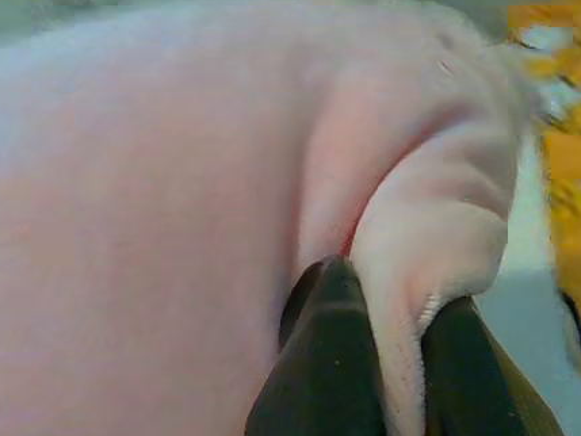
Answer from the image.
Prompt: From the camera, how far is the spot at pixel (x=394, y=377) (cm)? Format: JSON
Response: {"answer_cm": 6.3}

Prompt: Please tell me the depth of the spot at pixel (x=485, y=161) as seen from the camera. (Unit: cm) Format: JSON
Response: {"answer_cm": 11.2}

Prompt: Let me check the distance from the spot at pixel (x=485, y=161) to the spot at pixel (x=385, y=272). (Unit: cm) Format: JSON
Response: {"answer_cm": 5.0}

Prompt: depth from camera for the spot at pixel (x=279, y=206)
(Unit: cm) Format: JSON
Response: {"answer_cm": 10.6}

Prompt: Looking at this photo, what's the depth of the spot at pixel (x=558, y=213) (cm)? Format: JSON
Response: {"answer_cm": 47.9}

